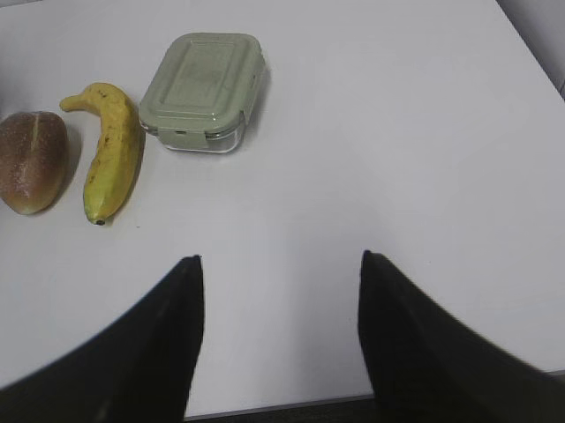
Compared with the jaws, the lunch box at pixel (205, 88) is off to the left.
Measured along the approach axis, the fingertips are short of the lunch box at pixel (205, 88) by 33 cm.
